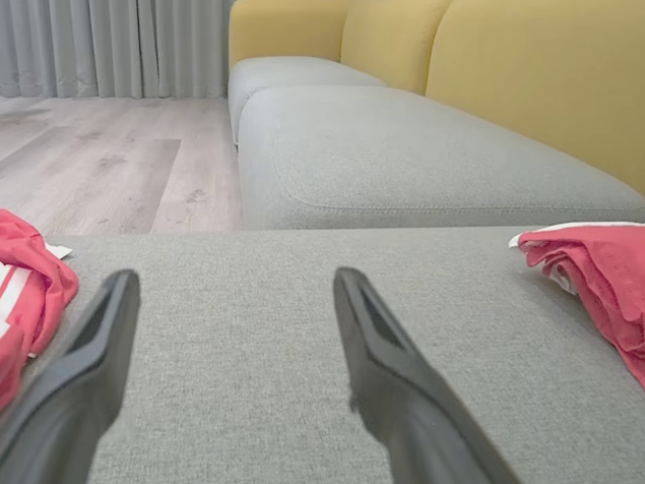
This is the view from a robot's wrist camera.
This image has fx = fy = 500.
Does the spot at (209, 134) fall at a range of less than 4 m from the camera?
yep
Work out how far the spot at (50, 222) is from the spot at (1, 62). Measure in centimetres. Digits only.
260.1
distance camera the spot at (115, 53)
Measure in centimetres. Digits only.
327.6
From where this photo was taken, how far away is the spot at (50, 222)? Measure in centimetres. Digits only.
132.0
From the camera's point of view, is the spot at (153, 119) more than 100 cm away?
yep
